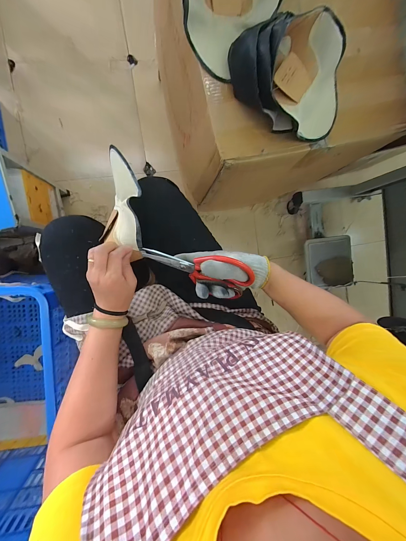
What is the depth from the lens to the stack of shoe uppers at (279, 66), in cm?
43.2
